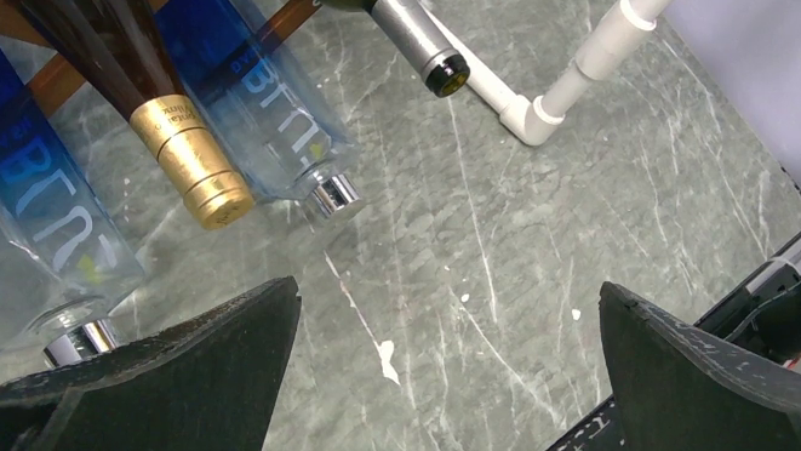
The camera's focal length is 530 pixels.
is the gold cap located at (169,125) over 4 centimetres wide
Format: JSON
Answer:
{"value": false}
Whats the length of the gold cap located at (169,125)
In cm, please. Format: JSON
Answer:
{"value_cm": 6.7}
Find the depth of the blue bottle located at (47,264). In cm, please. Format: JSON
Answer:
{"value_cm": 24.2}
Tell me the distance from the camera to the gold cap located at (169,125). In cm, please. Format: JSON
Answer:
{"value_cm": 24.4}
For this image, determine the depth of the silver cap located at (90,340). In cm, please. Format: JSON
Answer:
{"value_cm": 25.0}
